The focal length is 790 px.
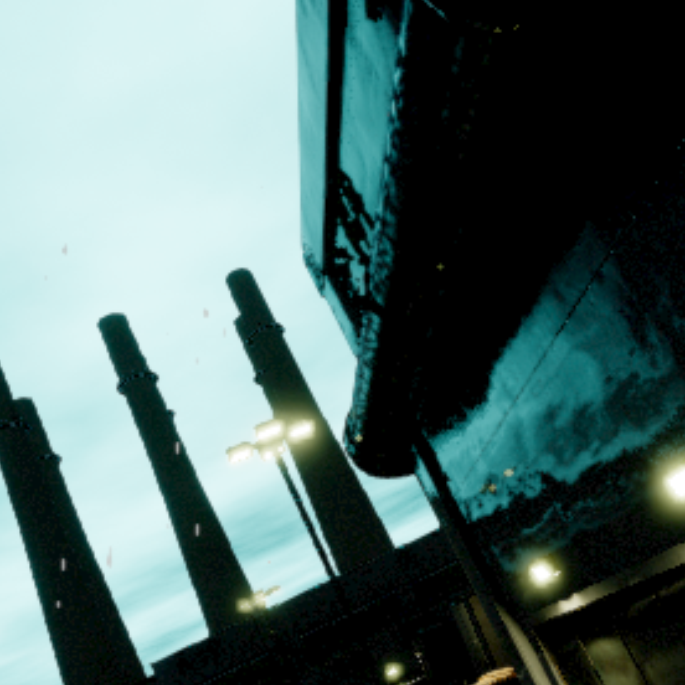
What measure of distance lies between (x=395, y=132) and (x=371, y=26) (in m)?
3.67

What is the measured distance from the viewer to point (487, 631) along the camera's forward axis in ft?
80.1

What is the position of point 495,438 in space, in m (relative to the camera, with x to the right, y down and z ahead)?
(2.12, 1.33, 10.61)

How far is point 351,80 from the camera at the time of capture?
35.8 feet

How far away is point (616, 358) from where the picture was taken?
6974 millimetres

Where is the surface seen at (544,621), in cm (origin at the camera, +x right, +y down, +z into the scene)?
(313, 429, 1158)

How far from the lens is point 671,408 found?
6.42 m

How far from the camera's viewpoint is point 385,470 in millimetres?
13960

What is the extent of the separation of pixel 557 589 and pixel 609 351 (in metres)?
4.75

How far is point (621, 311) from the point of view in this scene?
6647 mm

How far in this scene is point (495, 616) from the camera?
13.1 meters

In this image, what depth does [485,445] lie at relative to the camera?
11.1m

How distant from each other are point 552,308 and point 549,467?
2342 mm

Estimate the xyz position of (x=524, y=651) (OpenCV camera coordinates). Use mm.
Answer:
(3042, 5104, 12440)

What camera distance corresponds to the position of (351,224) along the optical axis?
1319cm
